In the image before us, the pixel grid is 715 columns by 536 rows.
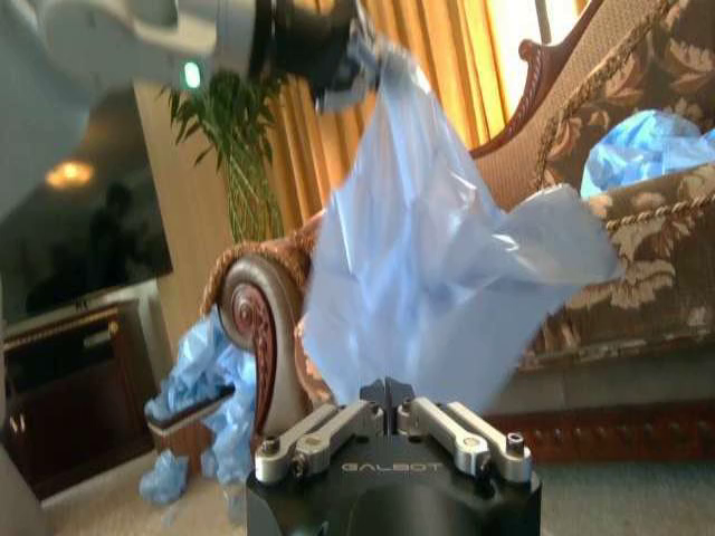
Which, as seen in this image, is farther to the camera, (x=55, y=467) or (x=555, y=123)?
(x=55, y=467)

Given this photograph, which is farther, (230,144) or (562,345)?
(230,144)

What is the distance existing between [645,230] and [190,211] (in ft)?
8.191

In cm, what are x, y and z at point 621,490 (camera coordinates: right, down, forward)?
(55.6, 34.5, 76.9)

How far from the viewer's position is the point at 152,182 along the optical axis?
2.180 meters

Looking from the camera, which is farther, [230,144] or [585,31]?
[230,144]

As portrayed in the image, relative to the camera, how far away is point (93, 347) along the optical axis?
6.090ft

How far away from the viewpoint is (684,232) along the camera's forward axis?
23.52 inches

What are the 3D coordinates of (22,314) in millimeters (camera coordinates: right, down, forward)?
(-1704, 147, 1816)

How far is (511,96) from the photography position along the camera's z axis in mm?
2039

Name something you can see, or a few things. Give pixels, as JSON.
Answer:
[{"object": "bag", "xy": [436, 257]}]

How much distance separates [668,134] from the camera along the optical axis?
37.14 inches

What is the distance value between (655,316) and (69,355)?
2307mm

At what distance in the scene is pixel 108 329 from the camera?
6.217 ft

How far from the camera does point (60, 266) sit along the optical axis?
1908 millimetres

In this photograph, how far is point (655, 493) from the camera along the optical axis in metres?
0.737

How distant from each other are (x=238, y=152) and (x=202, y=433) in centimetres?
117.7

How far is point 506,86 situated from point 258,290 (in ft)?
5.560
